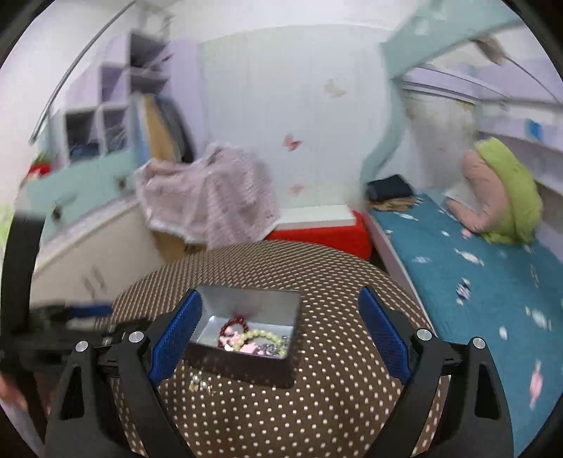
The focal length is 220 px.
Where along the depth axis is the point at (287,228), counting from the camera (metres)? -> roughly 1.43 metres
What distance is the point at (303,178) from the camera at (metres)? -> roughly 1.59 metres
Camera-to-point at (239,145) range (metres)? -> roughly 1.52 metres
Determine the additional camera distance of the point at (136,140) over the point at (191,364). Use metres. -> roughly 0.79 metres
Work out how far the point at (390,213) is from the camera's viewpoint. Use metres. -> roughly 1.25 metres
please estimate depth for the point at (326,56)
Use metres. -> roughly 1.14 metres
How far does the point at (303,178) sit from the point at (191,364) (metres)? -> roughly 1.52 metres
